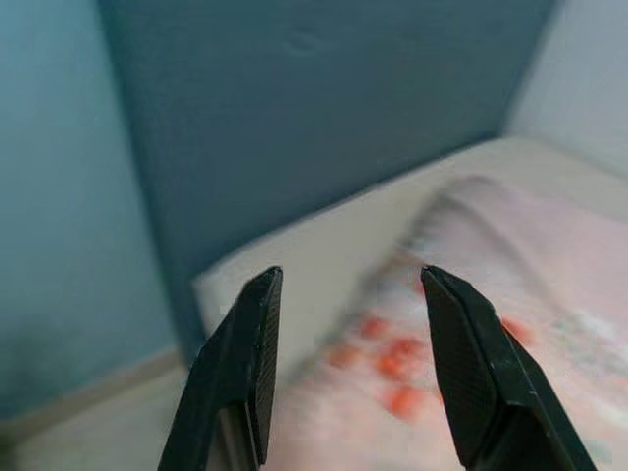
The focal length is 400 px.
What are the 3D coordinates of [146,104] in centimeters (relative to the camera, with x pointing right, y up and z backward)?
(-19.5, 14.8, -46.1)

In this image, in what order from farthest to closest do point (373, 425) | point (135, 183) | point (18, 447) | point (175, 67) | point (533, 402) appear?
point (18, 447)
point (135, 183)
point (175, 67)
point (373, 425)
point (533, 402)

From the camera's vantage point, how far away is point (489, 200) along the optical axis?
0.522 m

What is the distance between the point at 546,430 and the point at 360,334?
31.5 cm

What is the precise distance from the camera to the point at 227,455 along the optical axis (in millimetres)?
66

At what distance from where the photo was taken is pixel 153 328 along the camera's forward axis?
32.76 inches

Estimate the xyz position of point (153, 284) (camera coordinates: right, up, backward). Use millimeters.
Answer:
(-311, -103, -768)

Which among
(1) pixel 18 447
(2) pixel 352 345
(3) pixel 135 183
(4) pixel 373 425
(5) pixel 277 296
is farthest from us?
(1) pixel 18 447

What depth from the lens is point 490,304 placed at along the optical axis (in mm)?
87

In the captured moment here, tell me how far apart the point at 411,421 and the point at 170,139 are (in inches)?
16.45

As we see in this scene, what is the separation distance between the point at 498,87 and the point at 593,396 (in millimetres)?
780

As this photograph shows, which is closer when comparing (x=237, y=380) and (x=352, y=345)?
(x=237, y=380)

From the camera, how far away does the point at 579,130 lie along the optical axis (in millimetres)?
899

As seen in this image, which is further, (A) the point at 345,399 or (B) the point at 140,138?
(B) the point at 140,138

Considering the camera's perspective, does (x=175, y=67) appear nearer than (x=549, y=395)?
No

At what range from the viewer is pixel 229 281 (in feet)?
1.932

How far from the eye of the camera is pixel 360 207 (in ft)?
2.406

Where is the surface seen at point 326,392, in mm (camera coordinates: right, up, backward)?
(10, -128, -315)

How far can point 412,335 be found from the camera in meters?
0.344

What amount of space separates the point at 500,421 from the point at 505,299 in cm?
32.8

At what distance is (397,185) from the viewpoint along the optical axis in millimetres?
792

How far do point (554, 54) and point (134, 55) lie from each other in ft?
2.938

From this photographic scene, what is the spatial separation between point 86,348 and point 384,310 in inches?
26.21
